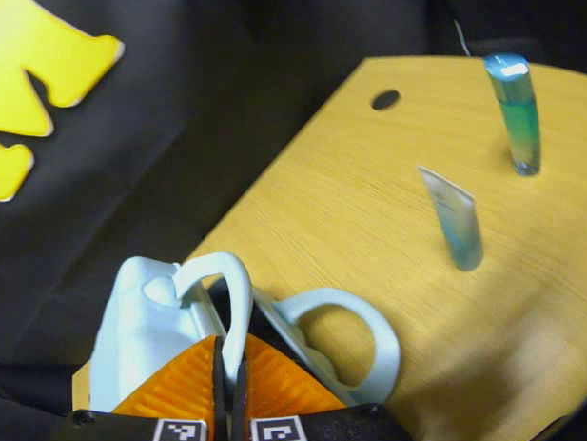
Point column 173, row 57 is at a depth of 14.9 inches.
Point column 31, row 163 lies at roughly 13.1 inches from the camera.
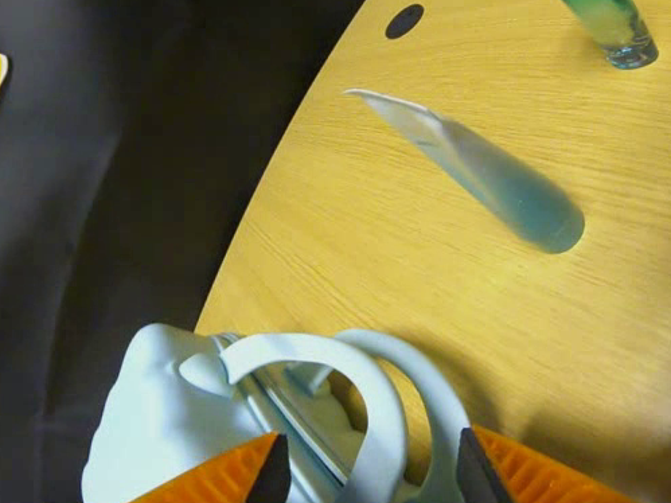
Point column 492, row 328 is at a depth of 8.3 inches.
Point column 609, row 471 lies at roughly 5.3 inches from the camera.
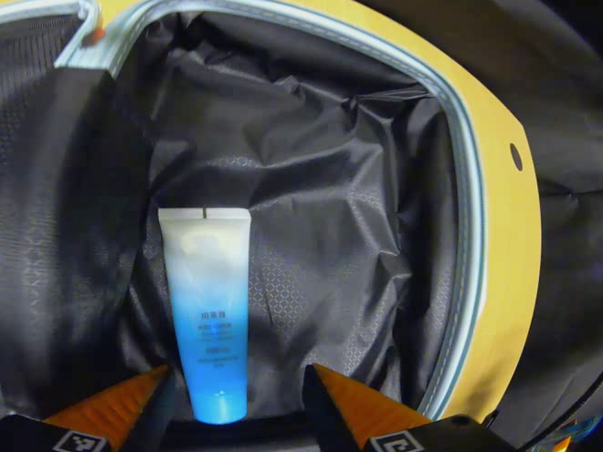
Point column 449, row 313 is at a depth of 6.5 inches.
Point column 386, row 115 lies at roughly 8.3 inches from the camera.
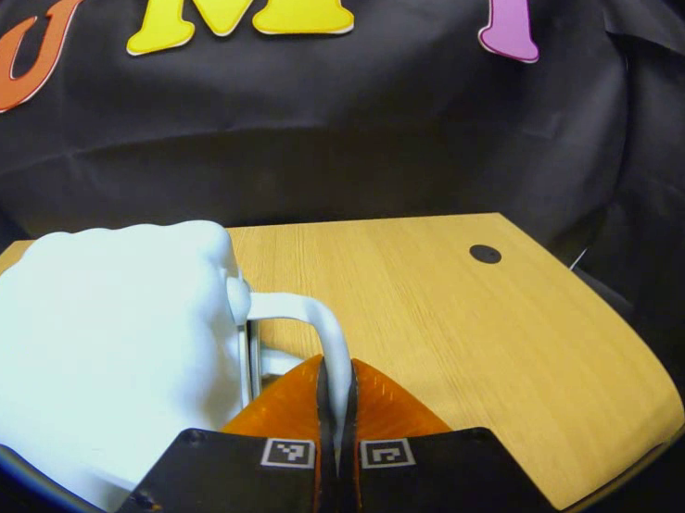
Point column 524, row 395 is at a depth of 8.6 inches.
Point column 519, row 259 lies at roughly 16.4 inches from the camera.
